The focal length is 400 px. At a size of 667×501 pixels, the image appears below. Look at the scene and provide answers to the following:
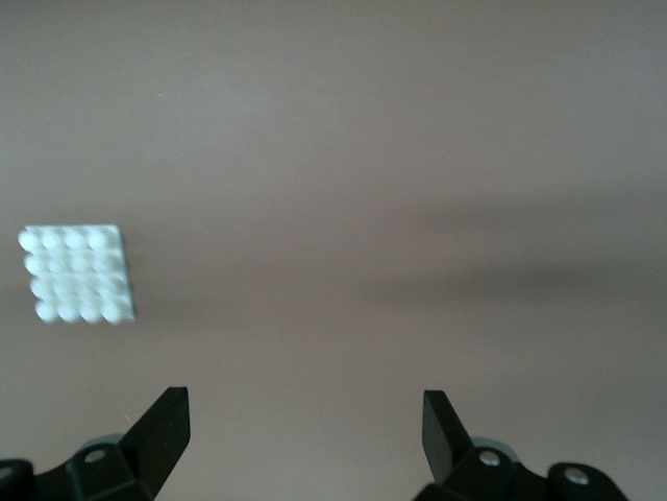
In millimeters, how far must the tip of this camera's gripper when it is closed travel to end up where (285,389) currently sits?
405

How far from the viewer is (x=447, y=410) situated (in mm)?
129

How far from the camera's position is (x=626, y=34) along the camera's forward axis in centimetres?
39.7

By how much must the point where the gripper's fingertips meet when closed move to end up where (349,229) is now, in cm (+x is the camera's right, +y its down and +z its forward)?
(2.7, -8.7, 31.5)

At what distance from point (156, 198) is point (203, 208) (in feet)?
0.201

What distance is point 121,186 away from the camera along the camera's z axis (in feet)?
1.639

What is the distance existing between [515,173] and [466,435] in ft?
1.272

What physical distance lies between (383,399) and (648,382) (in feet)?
1.054

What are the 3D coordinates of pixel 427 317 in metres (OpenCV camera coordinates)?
(0.112, 0.080, 0.495)

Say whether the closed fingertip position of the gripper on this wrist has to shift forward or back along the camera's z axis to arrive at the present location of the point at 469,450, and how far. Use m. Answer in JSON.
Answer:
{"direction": "back", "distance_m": 0.052}

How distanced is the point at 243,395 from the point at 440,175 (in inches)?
15.23

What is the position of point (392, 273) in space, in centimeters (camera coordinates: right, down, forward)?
(6.8, 2.6, 48.6)

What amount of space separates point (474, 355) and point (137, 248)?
45.0 centimetres

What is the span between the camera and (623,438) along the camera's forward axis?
0.504 m

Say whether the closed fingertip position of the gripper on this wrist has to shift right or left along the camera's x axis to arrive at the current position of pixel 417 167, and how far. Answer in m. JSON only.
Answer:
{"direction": "right", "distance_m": 0.102}

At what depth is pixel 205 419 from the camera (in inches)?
22.47

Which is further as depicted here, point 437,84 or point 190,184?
point 190,184

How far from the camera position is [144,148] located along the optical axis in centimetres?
48.5

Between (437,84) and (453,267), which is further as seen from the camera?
(453,267)

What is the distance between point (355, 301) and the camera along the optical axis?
50.1cm

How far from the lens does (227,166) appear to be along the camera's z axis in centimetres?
47.8

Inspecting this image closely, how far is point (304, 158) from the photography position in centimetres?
46.4

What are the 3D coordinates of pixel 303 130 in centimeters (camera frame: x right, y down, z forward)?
(-3.7, -13.7, 45.7)

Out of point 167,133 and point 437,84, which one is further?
point 167,133

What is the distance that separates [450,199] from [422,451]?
34.1 cm
